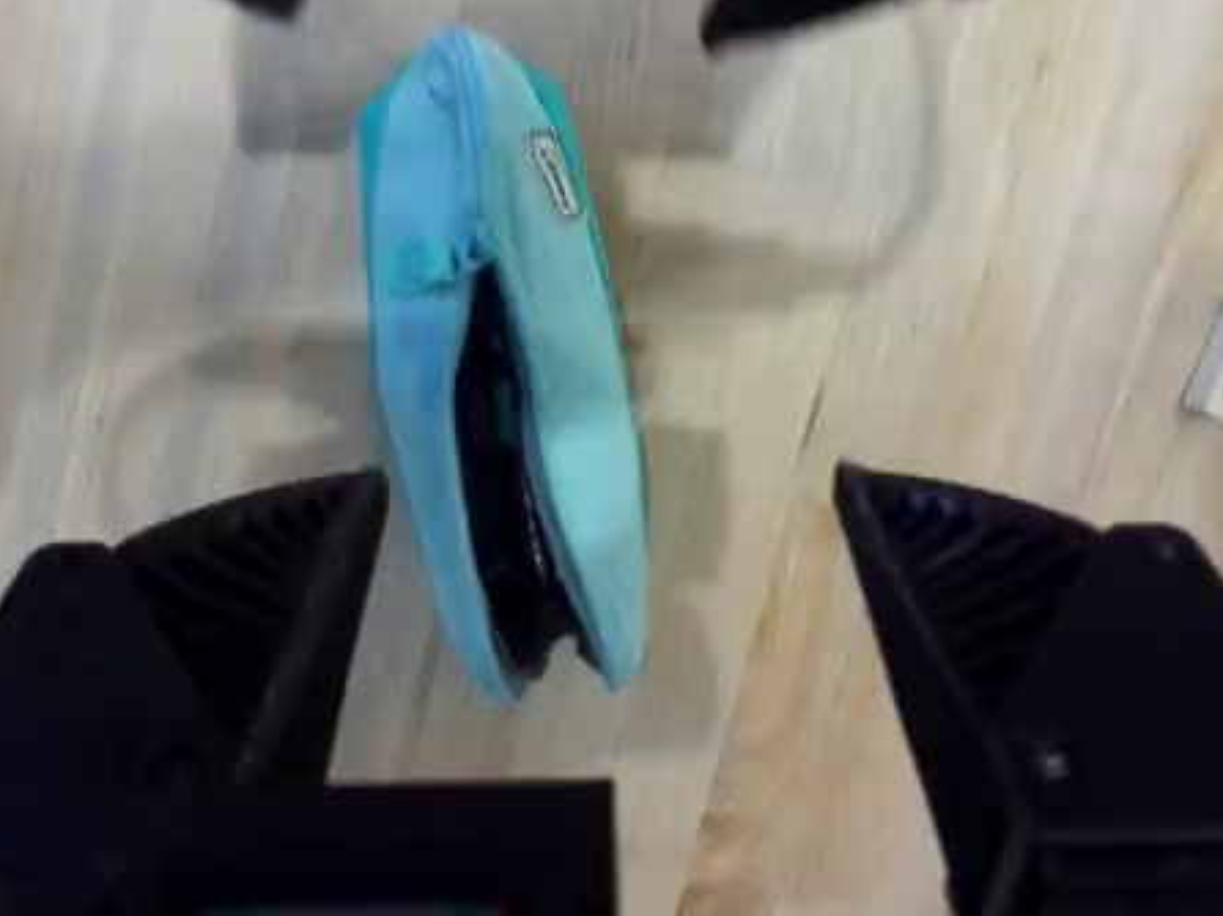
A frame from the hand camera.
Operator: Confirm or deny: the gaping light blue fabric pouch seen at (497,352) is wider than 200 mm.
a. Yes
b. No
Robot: b
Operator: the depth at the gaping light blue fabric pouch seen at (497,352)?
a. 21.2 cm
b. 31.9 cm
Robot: b
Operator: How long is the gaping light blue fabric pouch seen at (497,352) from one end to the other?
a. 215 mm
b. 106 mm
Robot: a
